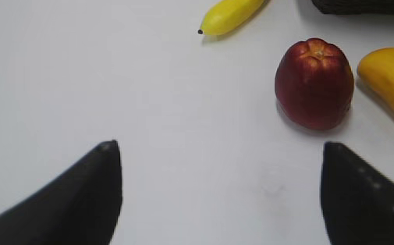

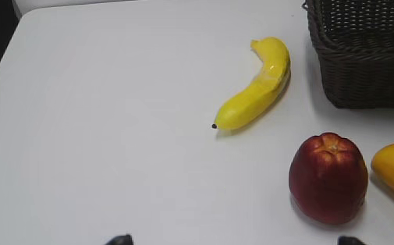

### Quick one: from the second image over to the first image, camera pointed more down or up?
down

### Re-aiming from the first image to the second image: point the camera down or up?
up

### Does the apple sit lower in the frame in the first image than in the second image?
no

